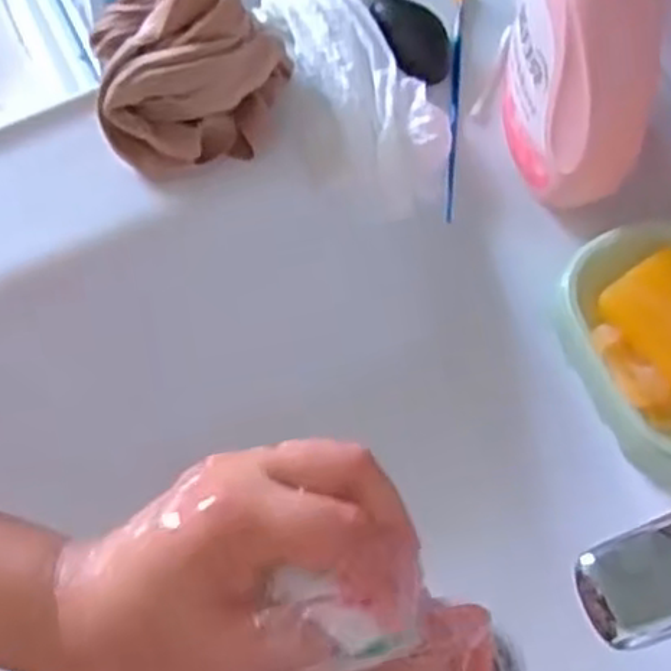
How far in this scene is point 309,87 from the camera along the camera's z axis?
0.549m

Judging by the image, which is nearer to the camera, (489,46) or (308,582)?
(308,582)

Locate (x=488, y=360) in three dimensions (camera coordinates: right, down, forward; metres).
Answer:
(0.089, 0.014, 0.538)

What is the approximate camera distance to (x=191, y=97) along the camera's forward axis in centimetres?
51.1

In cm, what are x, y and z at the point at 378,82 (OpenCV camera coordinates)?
(2.5, -14.6, 54.2)

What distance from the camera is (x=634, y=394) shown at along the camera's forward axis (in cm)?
45.4

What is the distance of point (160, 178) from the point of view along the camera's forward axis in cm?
54.0

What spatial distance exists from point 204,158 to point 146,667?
0.318m

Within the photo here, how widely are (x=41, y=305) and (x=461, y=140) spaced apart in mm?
264

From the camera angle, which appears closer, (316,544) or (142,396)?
(316,544)

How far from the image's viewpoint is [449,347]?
54.0 cm

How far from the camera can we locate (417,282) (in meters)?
0.539

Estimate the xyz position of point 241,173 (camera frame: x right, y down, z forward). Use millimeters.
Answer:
(-55, -94, 543)

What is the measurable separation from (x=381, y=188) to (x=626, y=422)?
0.632 ft

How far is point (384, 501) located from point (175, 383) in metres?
0.249

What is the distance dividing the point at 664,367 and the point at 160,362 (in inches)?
11.04

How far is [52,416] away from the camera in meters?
0.545

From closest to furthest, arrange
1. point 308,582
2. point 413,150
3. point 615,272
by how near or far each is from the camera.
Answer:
point 308,582
point 615,272
point 413,150

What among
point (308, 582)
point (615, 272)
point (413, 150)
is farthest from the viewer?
point (413, 150)

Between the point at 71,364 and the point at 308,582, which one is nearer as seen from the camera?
the point at 308,582

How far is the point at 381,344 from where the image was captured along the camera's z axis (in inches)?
21.50

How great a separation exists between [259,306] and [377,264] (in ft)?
0.241

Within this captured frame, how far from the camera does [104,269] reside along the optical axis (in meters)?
0.538
